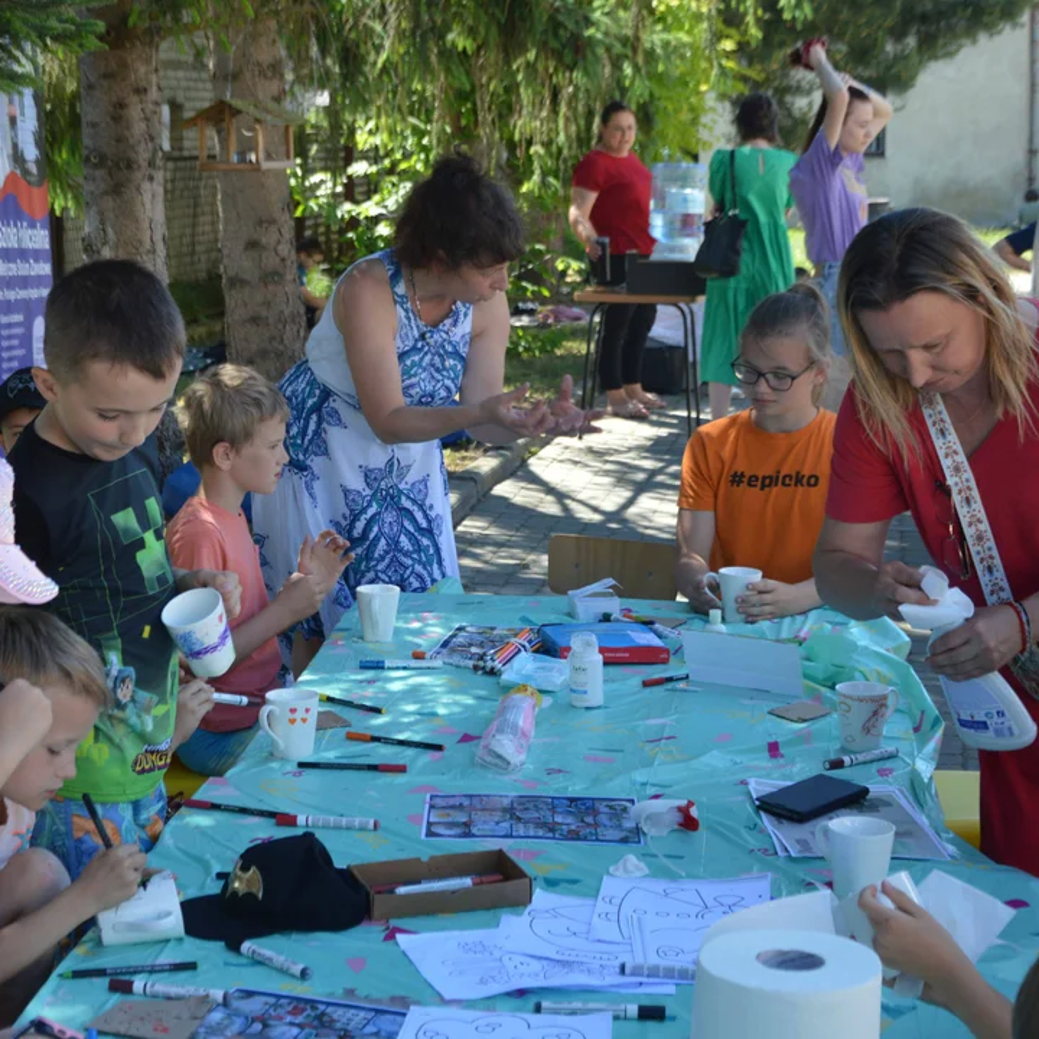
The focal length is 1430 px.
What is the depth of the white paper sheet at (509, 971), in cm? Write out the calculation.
Edges: (397, 935), (673, 990)
Physical span ≈ 40.8 cm
Span in the image = √((673 − 397)² + (990 − 935)²) = 281 px
Distance = focal length × physical span / span in the image = 1430 × 40.8 / 281 = 207.6 cm
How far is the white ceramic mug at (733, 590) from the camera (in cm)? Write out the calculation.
Edges: (735, 566), (735, 622)
Physical span ≈ 15.0 cm
Span in the image = 622 − 566 = 56 px
Distance = focal length × physical span / span in the image = 1430 × 15.0 / 56 = 383.0 cm
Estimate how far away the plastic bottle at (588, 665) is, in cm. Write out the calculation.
Edges: (585, 631), (586, 708)
Physical span ≈ 17.1 cm
Span in the image = √((586 − 585)² + (708 − 631)²) = 77 px
Distance = focal length × physical span / span in the image = 1430 × 17.1 / 77 = 317.6 cm
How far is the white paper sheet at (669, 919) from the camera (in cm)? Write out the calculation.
Edges: (596, 900), (770, 899)
Physical span ≈ 27.3 cm
Span in the image = √((770 − 596)² + (900 − 899)²) = 174 px
Distance = focal length × physical span / span in the image = 1430 × 27.3 / 174 = 224.4 cm
